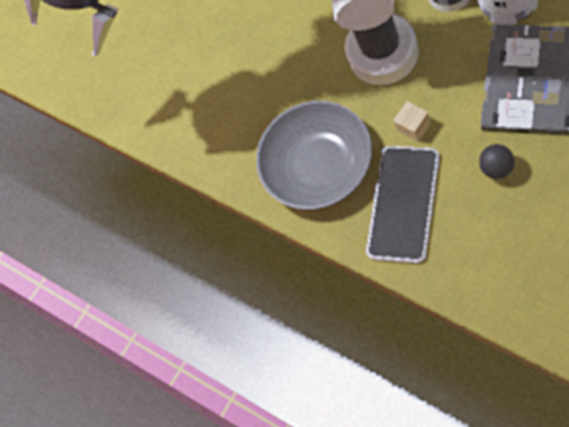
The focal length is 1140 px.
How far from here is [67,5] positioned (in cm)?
122.3

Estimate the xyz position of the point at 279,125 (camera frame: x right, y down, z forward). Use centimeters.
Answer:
(-0.6, -11.1, 142.2)

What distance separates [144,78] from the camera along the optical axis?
1.531m

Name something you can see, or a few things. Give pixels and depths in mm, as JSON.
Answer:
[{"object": "bowl", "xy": [313, 155], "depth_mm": 1418}, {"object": "phone", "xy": [404, 204], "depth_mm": 1357}]

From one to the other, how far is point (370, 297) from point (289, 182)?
786 mm

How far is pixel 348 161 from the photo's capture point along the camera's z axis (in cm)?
140.2

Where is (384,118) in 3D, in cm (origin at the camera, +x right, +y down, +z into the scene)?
(12.6, -11.9, 141.5)

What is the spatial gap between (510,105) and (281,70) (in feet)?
1.012

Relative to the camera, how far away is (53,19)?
5.278 feet

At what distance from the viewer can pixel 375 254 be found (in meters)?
1.343

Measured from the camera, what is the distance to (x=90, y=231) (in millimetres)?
2367

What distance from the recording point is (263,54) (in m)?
1.496

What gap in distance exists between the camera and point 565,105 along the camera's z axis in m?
1.339
